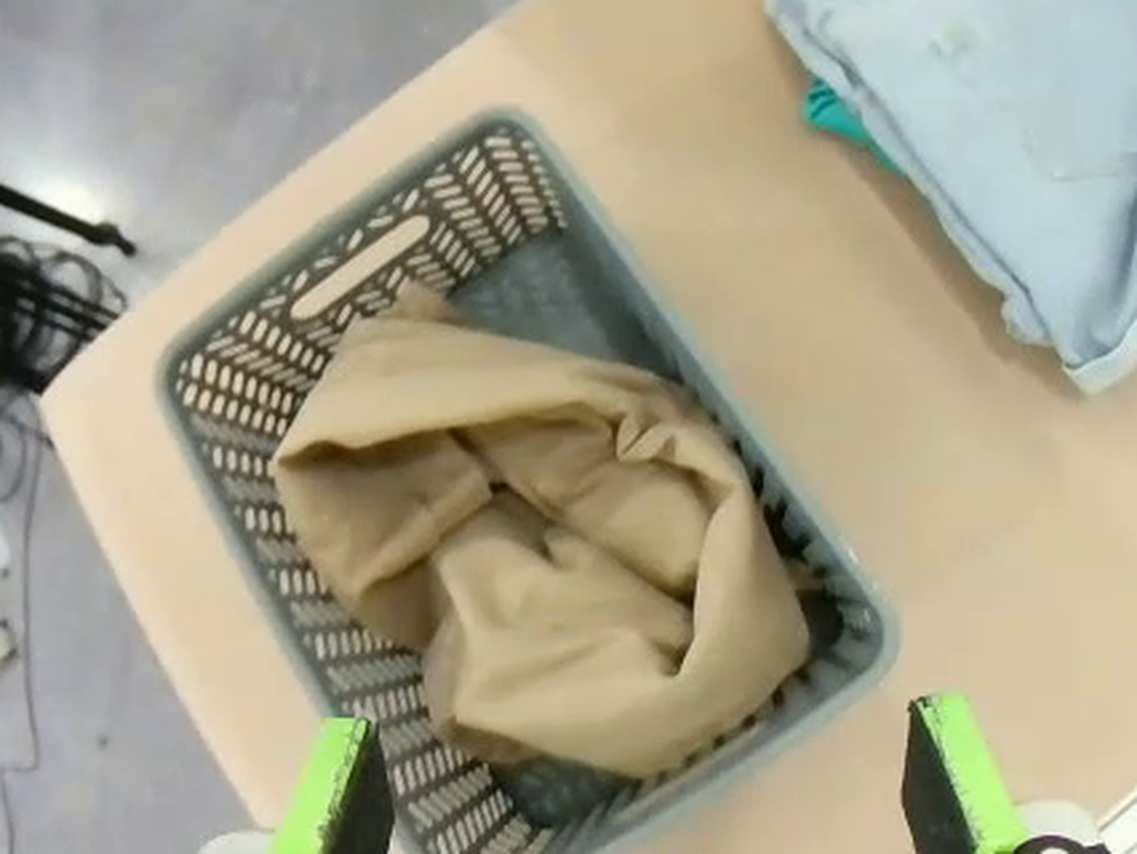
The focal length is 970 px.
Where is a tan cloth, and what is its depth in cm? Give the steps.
Pixel: (527, 513)
Edges: (377, 318), (701, 742)
Span in pixels = √((701 - 377)² + (742 - 318)²) = 534 px
Physical span ≈ 25.7 cm
Depth = focal length × physical span / span in pixels = 970 × 25.7 / 534 = 46.7 cm
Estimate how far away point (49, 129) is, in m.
1.727
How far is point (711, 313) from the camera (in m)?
0.527
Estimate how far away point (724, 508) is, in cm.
40.1
